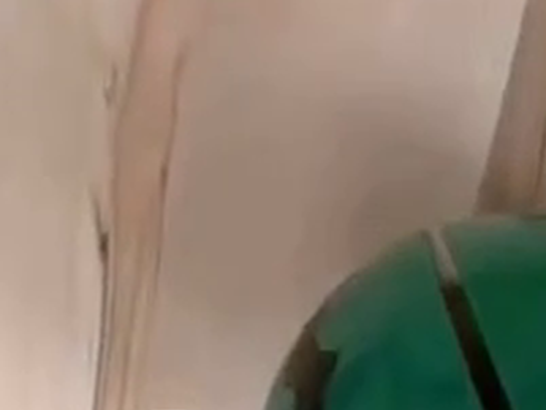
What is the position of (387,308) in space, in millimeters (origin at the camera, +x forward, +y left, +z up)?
(86, -11, -10)

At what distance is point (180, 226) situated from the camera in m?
0.128

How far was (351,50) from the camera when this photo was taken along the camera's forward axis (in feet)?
0.383

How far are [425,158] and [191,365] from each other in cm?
4.6

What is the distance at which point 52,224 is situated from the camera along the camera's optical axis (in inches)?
5.26

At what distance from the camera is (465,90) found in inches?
4.47

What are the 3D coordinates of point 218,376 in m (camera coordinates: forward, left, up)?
(0.132, 0.008, -0.025)

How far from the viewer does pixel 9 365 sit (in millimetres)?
141

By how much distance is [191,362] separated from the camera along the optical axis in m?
0.132

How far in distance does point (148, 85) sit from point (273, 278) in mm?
31

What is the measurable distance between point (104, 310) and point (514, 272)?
71 millimetres

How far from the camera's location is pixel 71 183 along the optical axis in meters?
0.132

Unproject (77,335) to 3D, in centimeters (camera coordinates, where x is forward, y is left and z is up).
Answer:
(13.7, 2.8, -2.0)

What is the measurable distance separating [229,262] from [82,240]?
2.2 centimetres

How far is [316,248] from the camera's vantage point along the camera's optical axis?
0.123 meters

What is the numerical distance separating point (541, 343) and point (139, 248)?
7.0 cm

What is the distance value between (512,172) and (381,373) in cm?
4.6

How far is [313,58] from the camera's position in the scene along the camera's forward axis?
11.8 cm
